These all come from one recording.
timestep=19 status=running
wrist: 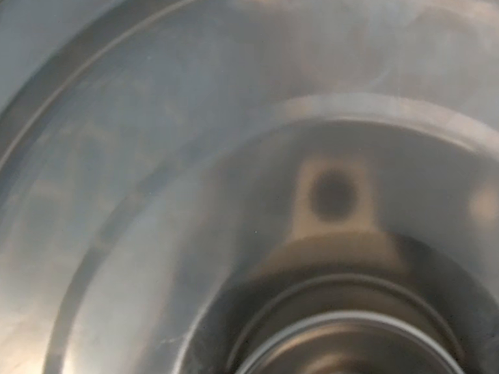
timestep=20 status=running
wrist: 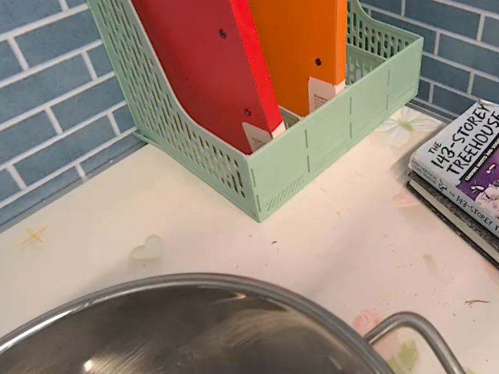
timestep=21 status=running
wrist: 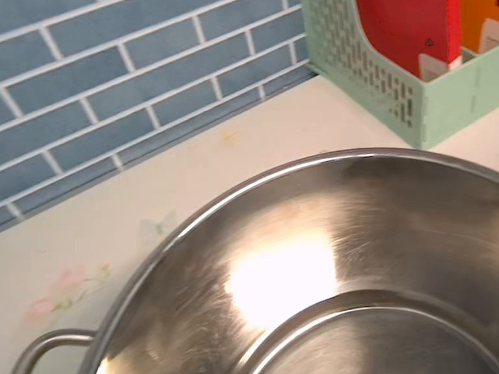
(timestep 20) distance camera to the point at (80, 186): 60.6 cm.
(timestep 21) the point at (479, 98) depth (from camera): 47.9 cm.
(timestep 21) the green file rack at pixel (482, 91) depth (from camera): 47.5 cm.
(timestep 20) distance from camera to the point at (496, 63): 52.8 cm.
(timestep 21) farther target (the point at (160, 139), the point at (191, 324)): The point at (160, 139).
